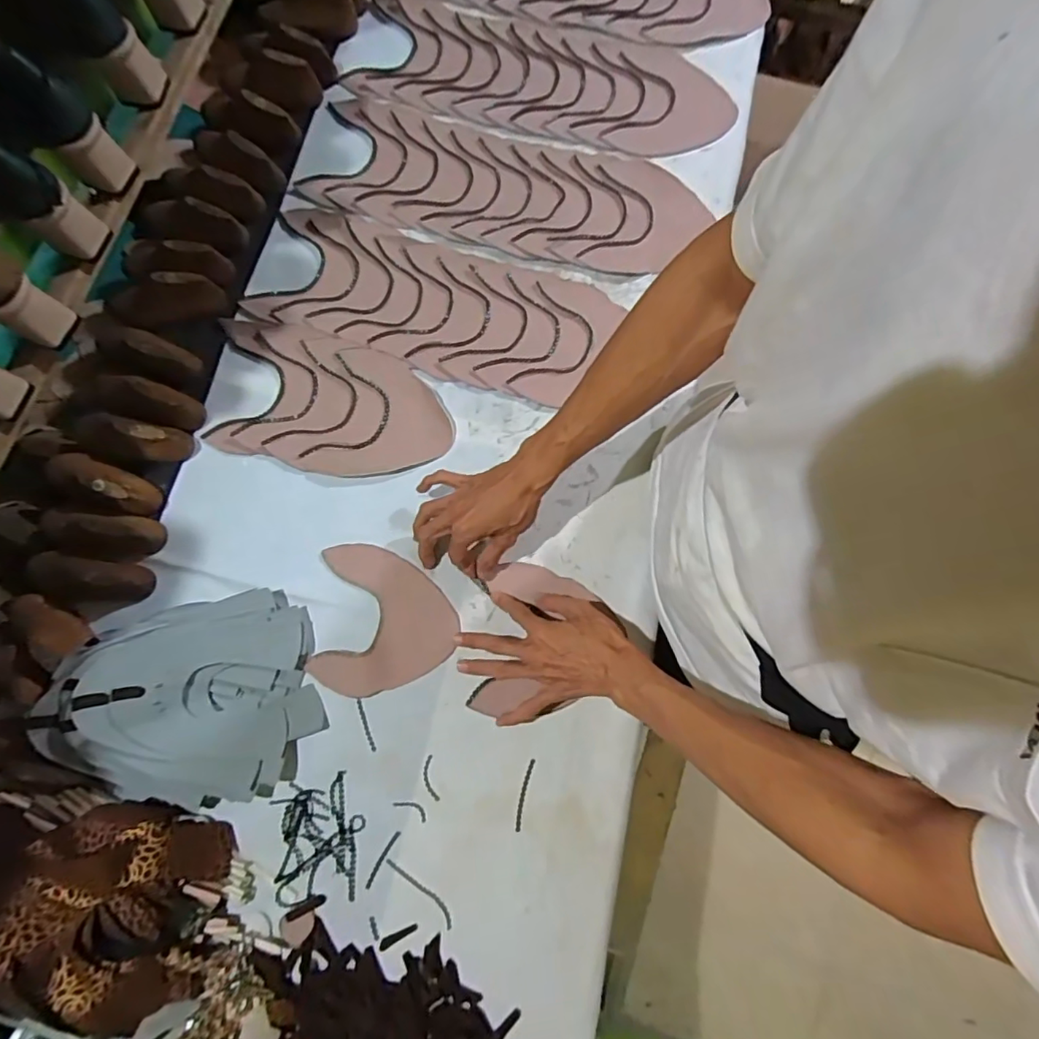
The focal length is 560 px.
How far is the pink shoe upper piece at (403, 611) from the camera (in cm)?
61.6
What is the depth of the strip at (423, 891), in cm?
56.5
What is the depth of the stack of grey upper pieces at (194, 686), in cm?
56.4
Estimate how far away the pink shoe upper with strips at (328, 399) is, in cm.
66.9
